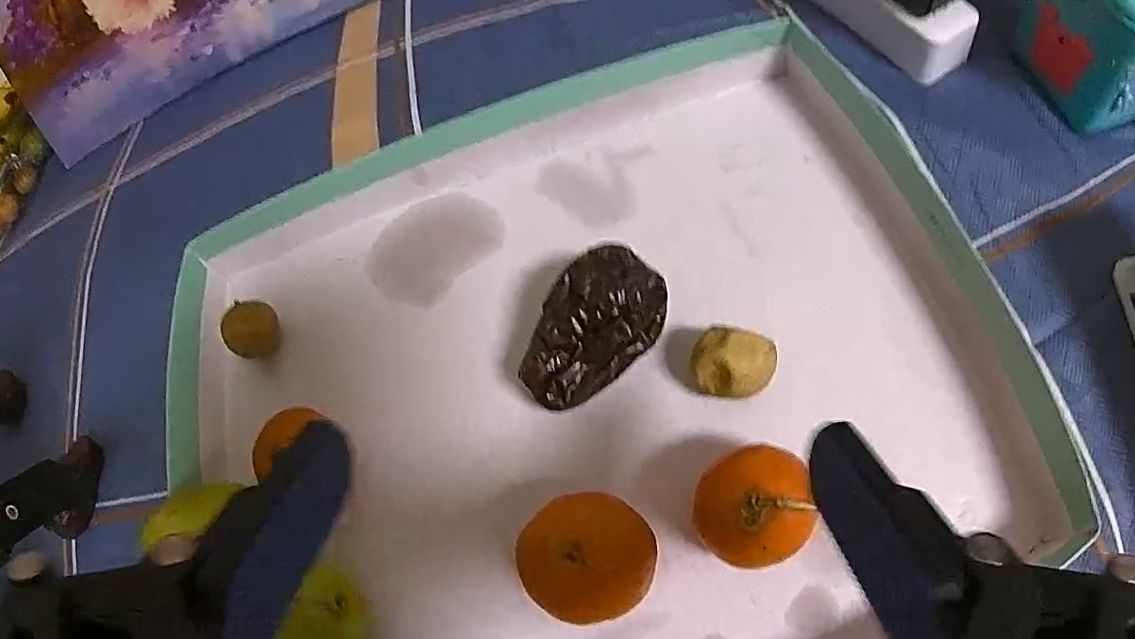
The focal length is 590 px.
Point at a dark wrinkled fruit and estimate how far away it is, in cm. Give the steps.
Position in the image: (606, 308)
Edges: (527, 389), (649, 267)
Size in pixels = √((649 − 527)² + (389 − 267)²) = 173 px
Actual size ≈ 5.4 cm
Depth = focal length × actual size / size in pixels = 590 × 5.4 / 173 = 18.4 cm
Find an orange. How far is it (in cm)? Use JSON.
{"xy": [585, 557], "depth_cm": 13.7}
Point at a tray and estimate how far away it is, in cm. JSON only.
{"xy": [738, 157], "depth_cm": 22.9}
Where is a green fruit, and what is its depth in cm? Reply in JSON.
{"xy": [326, 626], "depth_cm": 13.6}
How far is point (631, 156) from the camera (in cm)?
23.8
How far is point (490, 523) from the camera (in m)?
0.175
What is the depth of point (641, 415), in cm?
18.5
